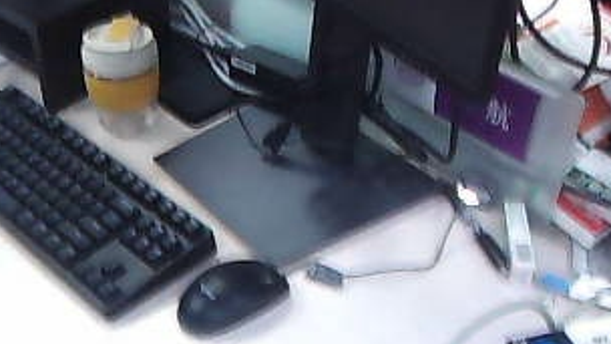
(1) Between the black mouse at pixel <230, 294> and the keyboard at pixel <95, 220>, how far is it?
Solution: 16.6 cm
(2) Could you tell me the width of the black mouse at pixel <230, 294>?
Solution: 5.9 cm
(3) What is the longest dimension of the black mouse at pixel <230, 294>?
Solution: 10.4 cm
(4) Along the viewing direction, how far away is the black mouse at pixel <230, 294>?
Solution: 82.4 cm
